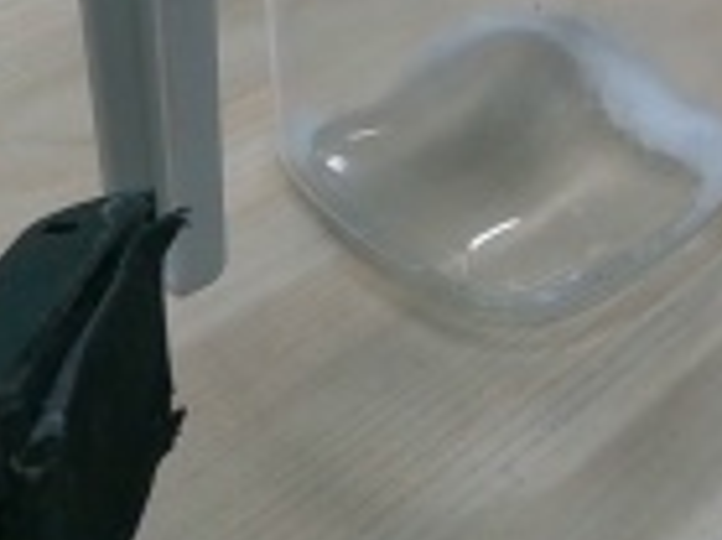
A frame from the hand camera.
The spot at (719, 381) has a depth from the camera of 17.5 cm.
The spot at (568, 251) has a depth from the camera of 18.1 cm.
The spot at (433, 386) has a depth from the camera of 17.6 cm.
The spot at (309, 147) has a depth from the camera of 18.8 cm.
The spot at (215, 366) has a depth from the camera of 18.0 cm.
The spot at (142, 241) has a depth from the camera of 9.7 cm.
